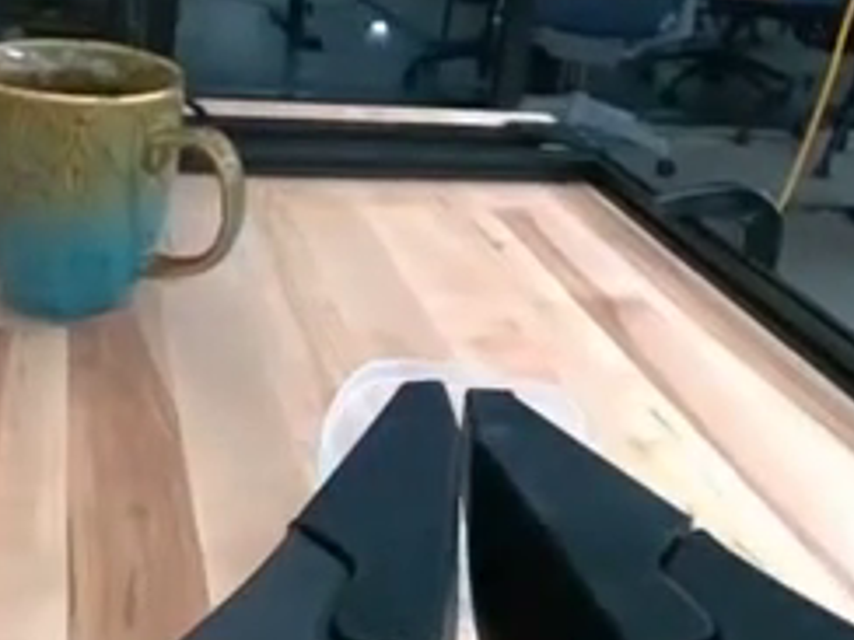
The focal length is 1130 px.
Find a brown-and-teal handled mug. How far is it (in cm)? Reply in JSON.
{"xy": [75, 141], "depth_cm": 48.0}
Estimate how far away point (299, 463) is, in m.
0.440
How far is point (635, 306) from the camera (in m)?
0.616
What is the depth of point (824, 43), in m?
2.957
